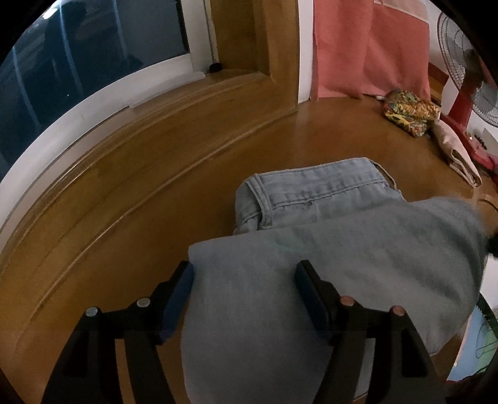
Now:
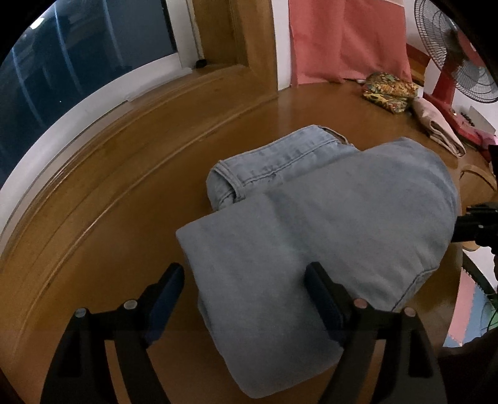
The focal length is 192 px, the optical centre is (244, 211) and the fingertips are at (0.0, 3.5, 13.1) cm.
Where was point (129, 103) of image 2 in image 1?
[131, 110]
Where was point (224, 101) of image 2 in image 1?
[240, 114]
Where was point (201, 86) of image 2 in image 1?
[215, 96]
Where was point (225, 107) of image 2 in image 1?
[240, 121]
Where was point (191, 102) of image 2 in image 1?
[203, 114]
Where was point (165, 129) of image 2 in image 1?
[171, 146]
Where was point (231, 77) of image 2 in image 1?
[249, 86]
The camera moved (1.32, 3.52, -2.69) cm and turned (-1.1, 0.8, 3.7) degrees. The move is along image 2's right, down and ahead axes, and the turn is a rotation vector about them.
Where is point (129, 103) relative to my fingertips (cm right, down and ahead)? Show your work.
Match in image 1: (131, 110)
Lens distortion: too large to triangulate
Estimated depth ≈ 20.8 cm
Right of the camera ≈ -16.8 cm
Down from the camera ≈ -15.7 cm
Offset = (right, down, depth) − fingertips = (-16.8, -15.7, 20.8) − (0.0, 3.5, 13.1) = (-16.8, -19.2, 7.7) cm
Between the fingers? no
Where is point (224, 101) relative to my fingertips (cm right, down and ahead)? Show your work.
Match in image 1: (240, 114)
Lens distortion: too large to triangulate
Estimated depth ≈ 26.7 cm
Right of the camera ≈ -3.1 cm
Down from the camera ≈ -17.4 cm
Offset = (right, down, depth) − fingertips = (-3.1, -17.4, 26.7) − (0.0, 3.5, 13.1) = (-3.1, -20.9, 13.6) cm
Between the fingers? no
